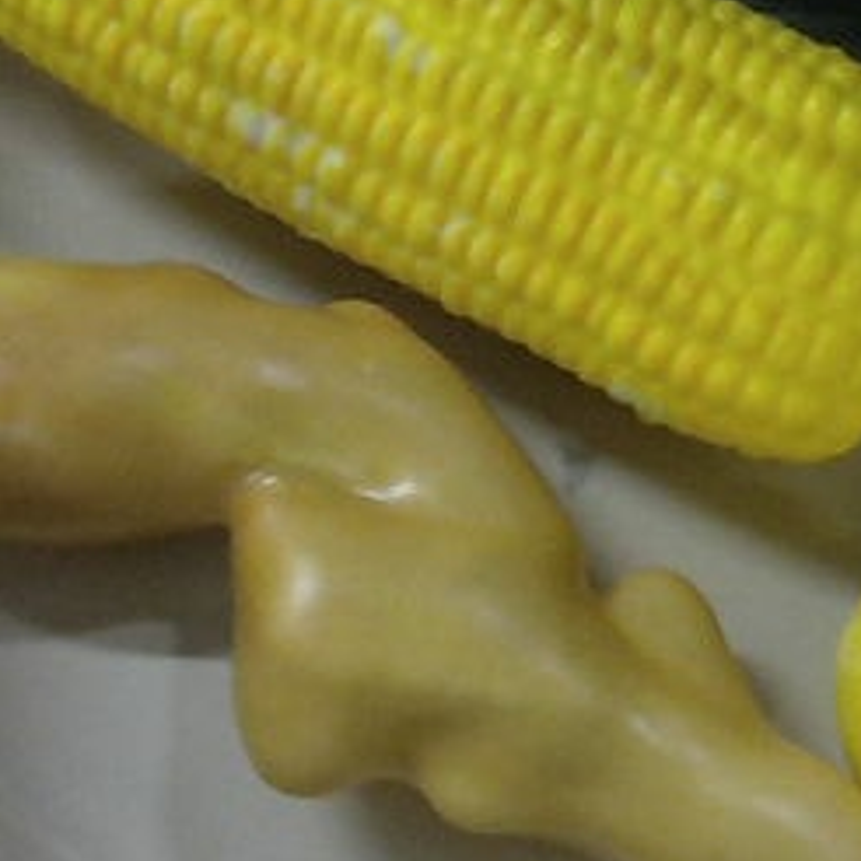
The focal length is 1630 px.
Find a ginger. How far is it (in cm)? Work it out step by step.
Pixel: (435, 645)
Opposite edges: (267, 780), (520, 449)
Apparent span = sqrt((520 - 267)**2 + (780 - 449)**2) = 417 px
Real span ~ 4.6 cm
Distance = focal length * real span / apparent span = 1630 * 4.6 / 417 = 18.0 cm
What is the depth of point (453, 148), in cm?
18.9
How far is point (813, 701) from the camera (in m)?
0.211
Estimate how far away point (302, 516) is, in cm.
17.6
